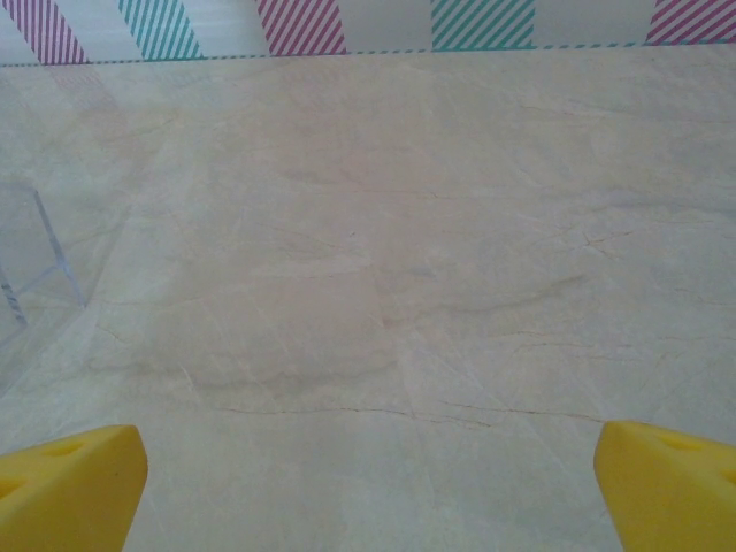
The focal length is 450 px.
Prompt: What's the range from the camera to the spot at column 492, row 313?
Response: 20.3 centimetres.

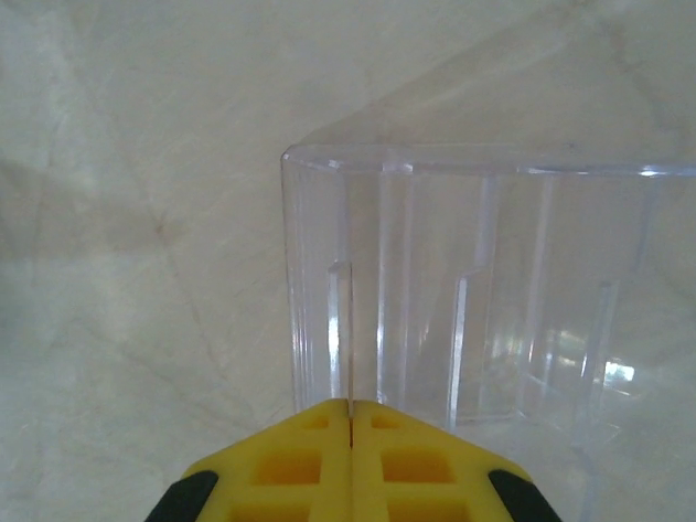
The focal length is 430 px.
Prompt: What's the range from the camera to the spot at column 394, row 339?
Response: 16.0 centimetres.

